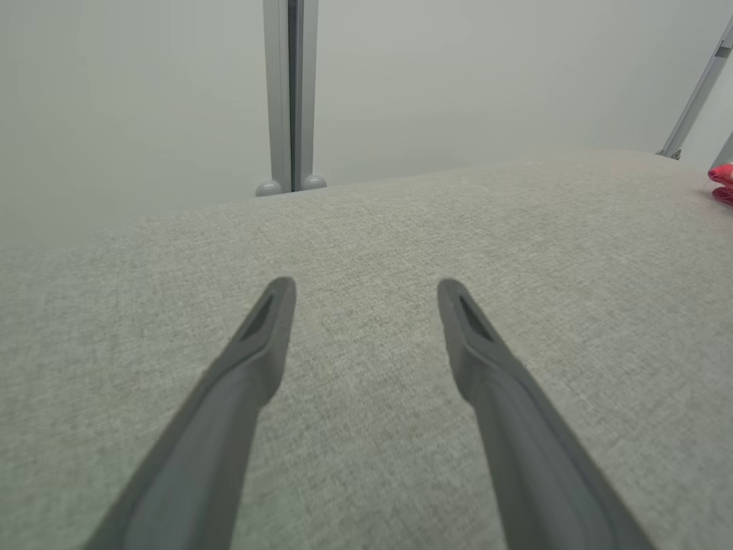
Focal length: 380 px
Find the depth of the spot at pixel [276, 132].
around 51.6 cm
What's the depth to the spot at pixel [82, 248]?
around 19.8 cm
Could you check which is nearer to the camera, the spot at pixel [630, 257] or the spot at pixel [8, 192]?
the spot at pixel [630, 257]
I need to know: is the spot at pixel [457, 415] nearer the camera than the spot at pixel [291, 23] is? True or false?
true
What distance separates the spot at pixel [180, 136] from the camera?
around 46.0 cm
